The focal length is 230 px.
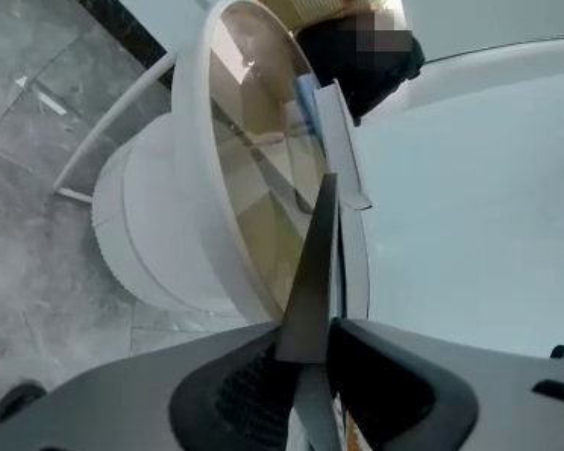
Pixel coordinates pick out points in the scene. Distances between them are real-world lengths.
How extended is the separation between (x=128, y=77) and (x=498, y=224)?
2013 mm

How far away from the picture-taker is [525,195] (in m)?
0.99

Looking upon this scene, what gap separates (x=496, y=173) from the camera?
0.97 metres

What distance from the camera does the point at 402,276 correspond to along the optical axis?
139.1cm

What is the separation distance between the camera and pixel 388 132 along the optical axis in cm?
81.3

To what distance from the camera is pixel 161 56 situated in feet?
1.94

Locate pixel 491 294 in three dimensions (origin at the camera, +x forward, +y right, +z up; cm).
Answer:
(106.8, 129.6, -47.1)

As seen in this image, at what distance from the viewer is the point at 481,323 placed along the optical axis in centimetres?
106.7

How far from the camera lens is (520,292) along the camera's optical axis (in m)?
0.97

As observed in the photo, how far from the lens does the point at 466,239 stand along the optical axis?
3.996 feet

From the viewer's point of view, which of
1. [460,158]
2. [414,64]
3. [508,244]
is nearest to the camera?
[414,64]

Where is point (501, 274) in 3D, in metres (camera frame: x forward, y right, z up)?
(1.058, 1.365, -0.348)

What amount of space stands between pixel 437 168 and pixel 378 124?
0.50 m

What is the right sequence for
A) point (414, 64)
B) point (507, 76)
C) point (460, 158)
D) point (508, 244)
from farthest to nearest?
point (508, 244) > point (460, 158) > point (507, 76) > point (414, 64)

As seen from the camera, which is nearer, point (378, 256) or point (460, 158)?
point (460, 158)

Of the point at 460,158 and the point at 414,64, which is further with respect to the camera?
the point at 460,158

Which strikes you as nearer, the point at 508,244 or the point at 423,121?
the point at 423,121

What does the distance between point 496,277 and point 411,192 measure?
0.81 m

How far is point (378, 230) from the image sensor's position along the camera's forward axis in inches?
57.46

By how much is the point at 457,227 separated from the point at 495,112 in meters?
0.81

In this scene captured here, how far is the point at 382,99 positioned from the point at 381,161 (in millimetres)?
444

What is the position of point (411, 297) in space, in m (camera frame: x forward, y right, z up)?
(1.331, 0.835, -0.491)

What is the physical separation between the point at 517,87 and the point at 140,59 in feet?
4.54
